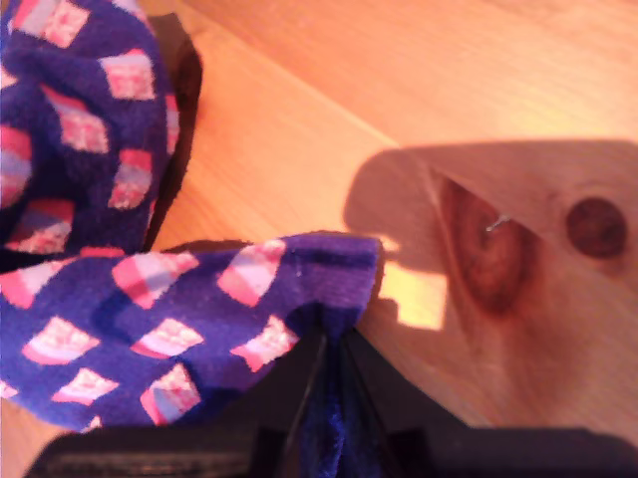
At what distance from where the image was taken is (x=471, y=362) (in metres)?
0.124

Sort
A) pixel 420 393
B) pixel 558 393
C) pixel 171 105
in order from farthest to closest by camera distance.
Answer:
1. pixel 171 105
2. pixel 558 393
3. pixel 420 393

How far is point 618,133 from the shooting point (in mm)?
113

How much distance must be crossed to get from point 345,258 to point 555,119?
0.220 ft

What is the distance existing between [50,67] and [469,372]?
6.07 inches

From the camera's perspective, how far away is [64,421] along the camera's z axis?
0.465 feet

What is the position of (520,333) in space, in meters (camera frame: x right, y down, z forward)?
(0.052, 0.025, 0.120)

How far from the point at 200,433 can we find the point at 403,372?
8.5 centimetres

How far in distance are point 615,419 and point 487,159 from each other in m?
0.072

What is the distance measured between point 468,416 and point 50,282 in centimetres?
11.6

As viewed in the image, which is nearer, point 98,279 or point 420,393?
point 420,393

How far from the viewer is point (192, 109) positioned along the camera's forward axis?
17.7 centimetres

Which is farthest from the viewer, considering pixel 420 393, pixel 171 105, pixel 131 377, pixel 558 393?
pixel 171 105

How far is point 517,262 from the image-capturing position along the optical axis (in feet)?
0.401

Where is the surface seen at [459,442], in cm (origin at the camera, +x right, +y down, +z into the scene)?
(1.6, 2.5, 5.5)

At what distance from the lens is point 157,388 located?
13.9cm

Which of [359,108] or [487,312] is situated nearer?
[487,312]

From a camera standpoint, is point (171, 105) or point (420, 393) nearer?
point (420, 393)

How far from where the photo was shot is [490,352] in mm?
122

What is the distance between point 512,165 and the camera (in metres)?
0.124

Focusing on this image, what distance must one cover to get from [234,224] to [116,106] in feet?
0.181

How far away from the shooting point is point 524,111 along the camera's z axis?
0.407 feet

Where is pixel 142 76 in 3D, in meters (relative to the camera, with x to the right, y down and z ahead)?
(-0.063, -0.056, 0.156)
